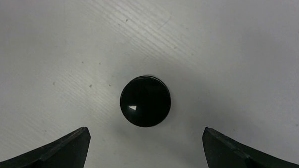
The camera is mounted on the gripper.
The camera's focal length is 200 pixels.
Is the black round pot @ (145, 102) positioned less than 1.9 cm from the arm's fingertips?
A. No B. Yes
A
